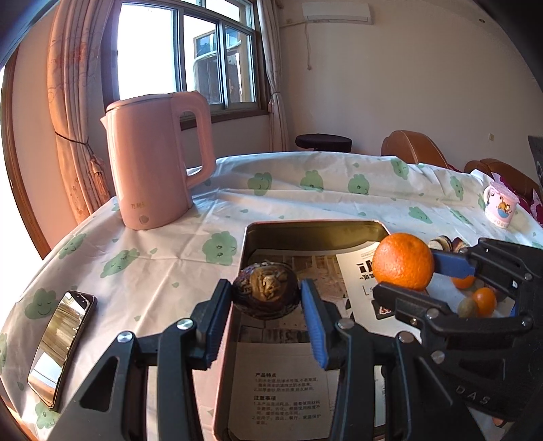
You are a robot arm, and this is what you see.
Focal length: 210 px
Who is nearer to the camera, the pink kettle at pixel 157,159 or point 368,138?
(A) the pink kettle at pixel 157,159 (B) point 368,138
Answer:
(A)
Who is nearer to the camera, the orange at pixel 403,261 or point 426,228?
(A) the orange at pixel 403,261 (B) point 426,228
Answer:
(A)
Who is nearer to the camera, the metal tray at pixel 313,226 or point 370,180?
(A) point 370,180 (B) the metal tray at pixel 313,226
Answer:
(B)
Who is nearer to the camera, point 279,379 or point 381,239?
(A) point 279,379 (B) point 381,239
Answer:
(A)
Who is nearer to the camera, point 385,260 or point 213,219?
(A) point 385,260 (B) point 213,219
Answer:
(A)
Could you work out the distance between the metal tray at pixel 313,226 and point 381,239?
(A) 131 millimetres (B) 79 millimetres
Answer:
(B)
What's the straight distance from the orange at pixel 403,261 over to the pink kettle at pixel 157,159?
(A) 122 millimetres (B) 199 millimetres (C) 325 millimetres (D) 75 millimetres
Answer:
(C)
